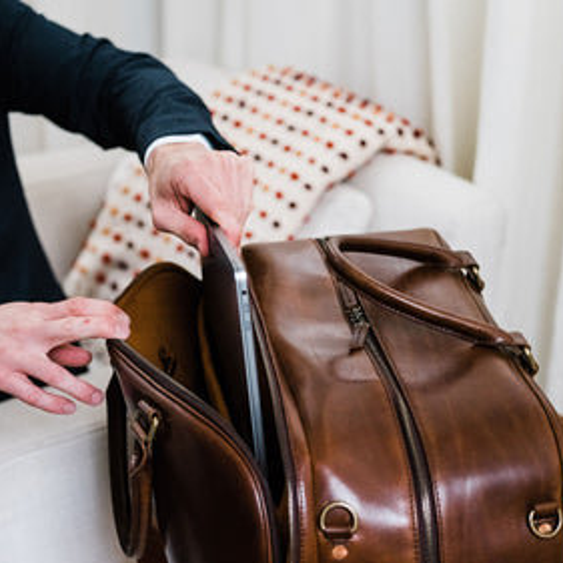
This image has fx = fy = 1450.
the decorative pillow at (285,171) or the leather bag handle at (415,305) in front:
The leather bag handle.
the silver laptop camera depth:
1.18 m.
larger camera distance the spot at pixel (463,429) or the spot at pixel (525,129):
The spot at pixel (525,129).
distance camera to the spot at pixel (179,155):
1.31 m.
